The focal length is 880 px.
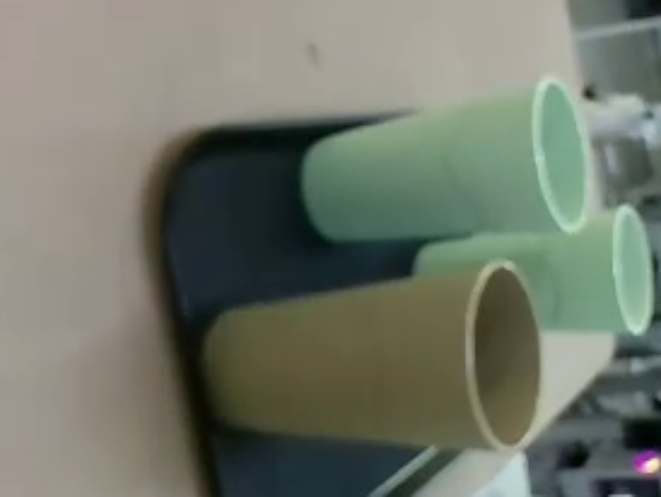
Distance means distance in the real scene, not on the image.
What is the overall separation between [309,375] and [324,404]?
0.01 metres

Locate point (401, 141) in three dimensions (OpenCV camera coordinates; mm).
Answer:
(40, -61, 499)

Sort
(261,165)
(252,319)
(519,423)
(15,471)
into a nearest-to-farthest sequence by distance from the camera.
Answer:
(15,471)
(519,423)
(252,319)
(261,165)

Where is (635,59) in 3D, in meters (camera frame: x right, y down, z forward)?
(1.646, -1.036, 4.515)

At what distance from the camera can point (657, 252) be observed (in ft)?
7.37

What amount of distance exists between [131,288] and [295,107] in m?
0.18

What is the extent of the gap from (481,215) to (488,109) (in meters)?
0.06

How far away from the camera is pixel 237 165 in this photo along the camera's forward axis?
1.623 feet

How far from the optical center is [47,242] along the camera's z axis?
14.94 inches

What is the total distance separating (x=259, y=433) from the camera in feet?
1.58

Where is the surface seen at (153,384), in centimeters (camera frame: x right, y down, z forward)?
(-8.7, 6.7, 42.4)

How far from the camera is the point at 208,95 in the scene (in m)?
0.48

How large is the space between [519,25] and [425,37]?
0.786 ft

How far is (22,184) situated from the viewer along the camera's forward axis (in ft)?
1.22

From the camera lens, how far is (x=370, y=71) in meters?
0.63

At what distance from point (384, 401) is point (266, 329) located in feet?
0.25

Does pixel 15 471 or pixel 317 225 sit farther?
pixel 317 225

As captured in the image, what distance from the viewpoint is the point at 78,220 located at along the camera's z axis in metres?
0.40

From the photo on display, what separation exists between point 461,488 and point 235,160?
34.0 cm

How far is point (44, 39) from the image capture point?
15.23 inches

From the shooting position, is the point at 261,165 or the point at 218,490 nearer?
the point at 218,490

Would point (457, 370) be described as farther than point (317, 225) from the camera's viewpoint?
No

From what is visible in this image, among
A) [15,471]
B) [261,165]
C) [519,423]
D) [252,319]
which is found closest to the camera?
[15,471]
